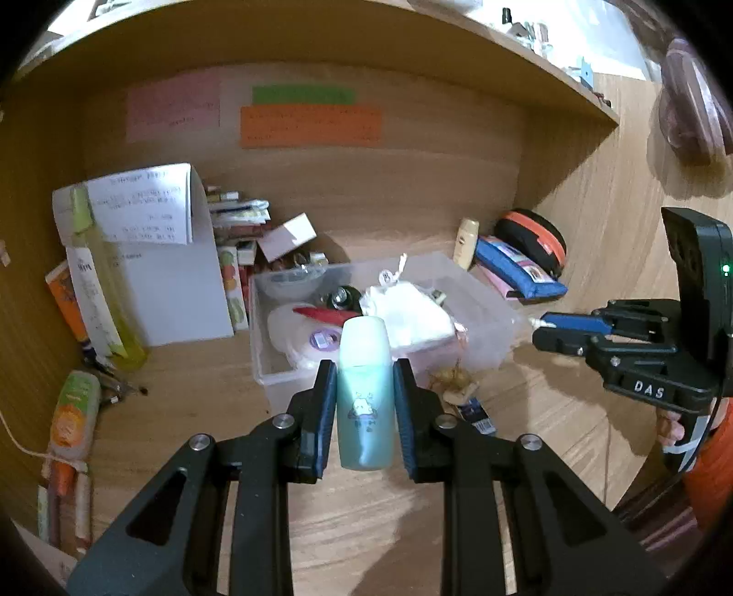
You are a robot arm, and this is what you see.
Operator: What's the z-distance of the spot at pixel (137, 311) from the camera in m?
Robot: ~0.256 m
Operator: How much farther than the spot at pixel (438, 328) is the spot at pixel (441, 233) from the camera in m?
Robot: ~0.294 m
Operator: If you stretched a string from the spot at pixel (438, 328) straight to the spot at pixel (137, 311), how long would it be in m?
Robot: ~0.336 m
Operator: Could you check if the spot at pixel (334, 504) is closer to the camera than 0.13 m? (yes/no)
Robot: no
Operator: What is the depth value of the spot at pixel (377, 487) in m?
Robot: ~0.185 m
Operator: Does the spot at pixel (335, 480) appear deeper in the image than the spot at pixel (498, 232)? (yes/no)
Robot: no
Operator: For the log: distance between the spot at pixel (377, 487) and the spot at pixel (441, 233) in m?
Robot: ~0.444 m
